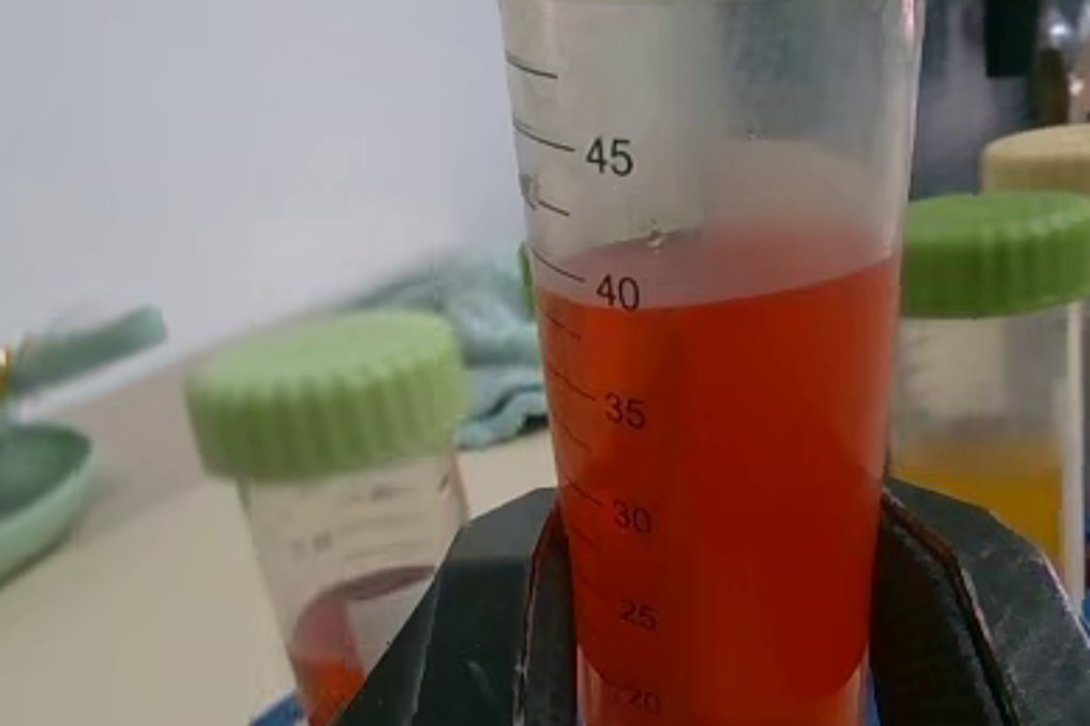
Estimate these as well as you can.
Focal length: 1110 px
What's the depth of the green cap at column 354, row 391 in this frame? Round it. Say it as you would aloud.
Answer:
Thirteen centimetres.
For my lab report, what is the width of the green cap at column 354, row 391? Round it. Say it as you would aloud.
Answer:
Three centimetres.
